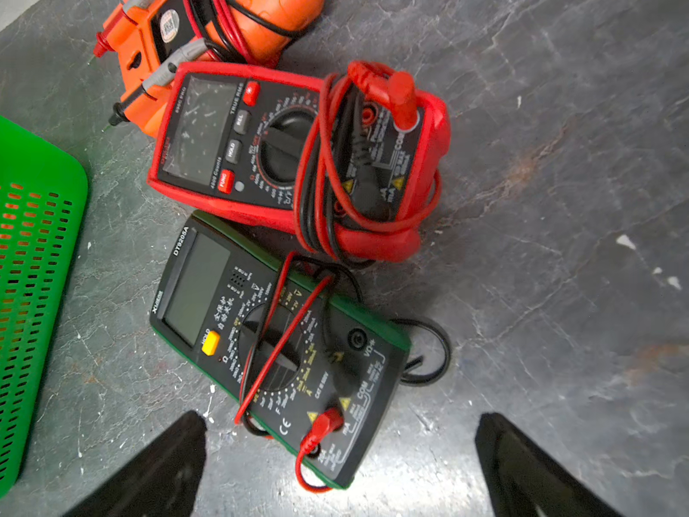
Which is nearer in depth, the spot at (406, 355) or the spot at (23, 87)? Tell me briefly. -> Closer: the spot at (406, 355)
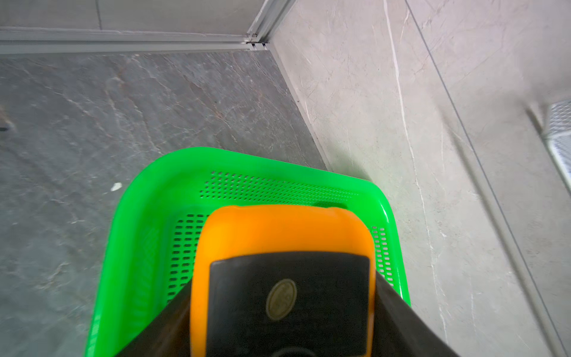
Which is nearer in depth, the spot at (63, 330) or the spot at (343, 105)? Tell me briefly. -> Closer: the spot at (63, 330)
